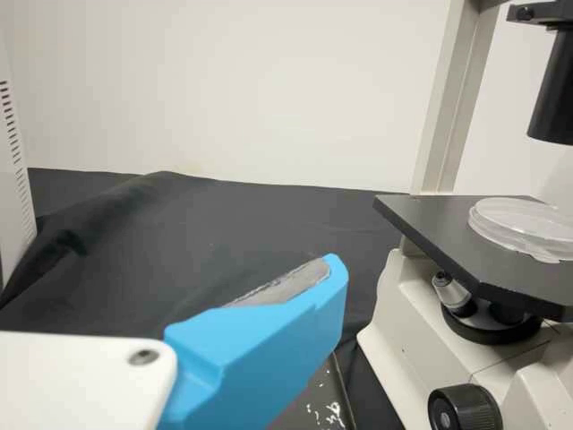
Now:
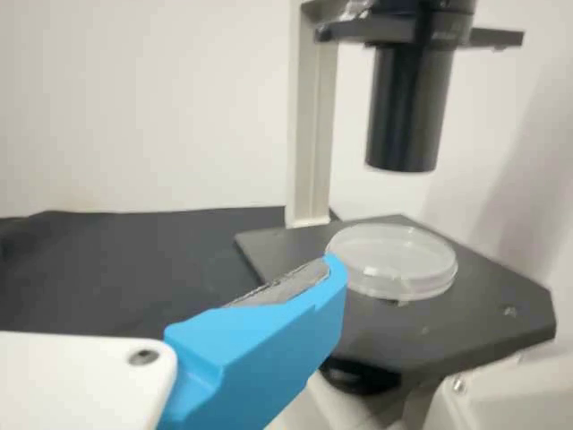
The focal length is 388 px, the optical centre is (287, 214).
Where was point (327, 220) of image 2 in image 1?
[451, 194]
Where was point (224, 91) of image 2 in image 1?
[330, 75]
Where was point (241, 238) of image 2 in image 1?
[381, 198]
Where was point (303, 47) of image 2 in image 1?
[460, 29]
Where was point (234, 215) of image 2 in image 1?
[323, 194]
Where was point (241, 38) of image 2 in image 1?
[354, 24]
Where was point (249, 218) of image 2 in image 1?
[338, 198]
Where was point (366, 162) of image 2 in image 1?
[530, 134]
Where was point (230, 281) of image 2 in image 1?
[328, 250]
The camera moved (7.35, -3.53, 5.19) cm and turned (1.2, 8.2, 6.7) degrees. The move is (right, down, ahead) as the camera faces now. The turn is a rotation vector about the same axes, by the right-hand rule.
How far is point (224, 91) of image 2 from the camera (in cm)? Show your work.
In image 1: (330, 75)
Lens distortion: small
With the camera's turn undone = (330, 75) rotated by (-1.2, -8.2, -6.7) degrees = (258, 84)
Parallax in x = 258 - 224 = 34 px
Pixels from centre = 258 - 287 = -29 px
Depth = (focal length × move right - pixels from centre × move ahead) / parallax = (388 × 7.35 - (-29) × 5.19) / 34 = (2851.8 - (-150.51)) / 34 = 3002.31 / 34 = 88.3 cm
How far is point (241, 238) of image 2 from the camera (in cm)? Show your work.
In image 1: (381, 198)
Lens distortion: small
With the camera's turn undone = (381, 198) rotated by (-1.2, -8.2, -6.7) degrees = (322, 199)
Parallax in x = 322 - 241 = 81 px
Pixels from centre = 322 - 287 = 35 px
Depth = (focal length × move right - pixels from centre × move ahead) / parallax = (388 × 7.35 - 35 × 5.19) / 81 = (2851.8 - 181.65) / 81 = 2670.15 / 81 = 33.0 cm
